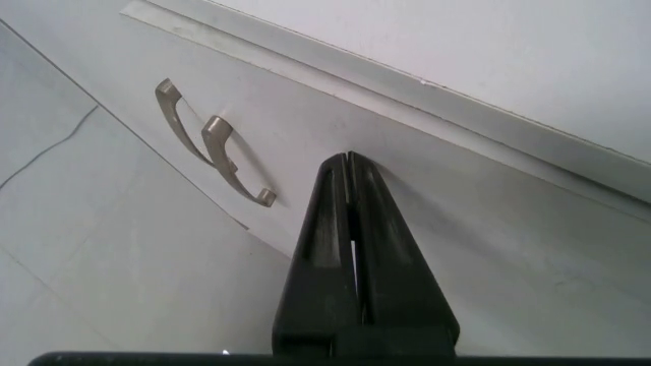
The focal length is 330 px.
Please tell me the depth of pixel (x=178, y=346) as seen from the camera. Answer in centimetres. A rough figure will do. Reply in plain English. The picture puts pixel (x=178, y=346) at a depth of 70 cm.
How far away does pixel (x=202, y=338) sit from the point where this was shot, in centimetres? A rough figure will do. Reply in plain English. From the lens, pixel (x=202, y=338) is about 69 cm away.
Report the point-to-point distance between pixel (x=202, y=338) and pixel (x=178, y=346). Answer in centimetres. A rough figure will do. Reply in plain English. From pixel (x=202, y=338) to pixel (x=178, y=346) it is 6 cm.
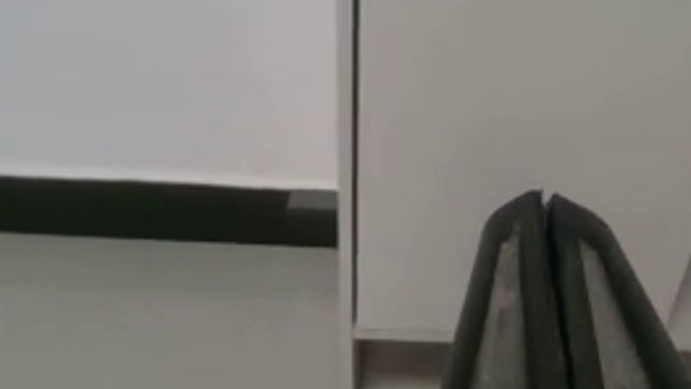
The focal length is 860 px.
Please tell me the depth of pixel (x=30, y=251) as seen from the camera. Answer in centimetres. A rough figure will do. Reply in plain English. The picture puts pixel (x=30, y=251) at a depth of 81 cm.
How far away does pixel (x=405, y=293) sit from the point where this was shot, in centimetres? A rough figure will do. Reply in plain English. From the lens, pixel (x=405, y=293) is about 54 cm away.
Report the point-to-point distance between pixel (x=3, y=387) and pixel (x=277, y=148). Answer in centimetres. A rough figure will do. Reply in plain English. From pixel (x=3, y=387) to pixel (x=277, y=148) it is 29 cm.
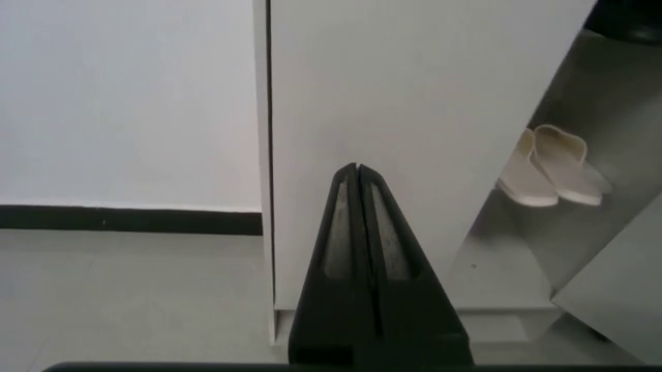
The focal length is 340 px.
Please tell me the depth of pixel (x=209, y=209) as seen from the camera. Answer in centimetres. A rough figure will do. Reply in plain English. The picture puts pixel (x=209, y=209) at a depth of 63 cm.
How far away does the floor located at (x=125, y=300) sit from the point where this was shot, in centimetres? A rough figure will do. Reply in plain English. From the lens, the floor located at (x=125, y=300) is about 57 cm away.
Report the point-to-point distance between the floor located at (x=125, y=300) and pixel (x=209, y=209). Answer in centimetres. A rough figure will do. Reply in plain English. From the floor located at (x=125, y=300) to pixel (x=209, y=209) it is 20 cm.
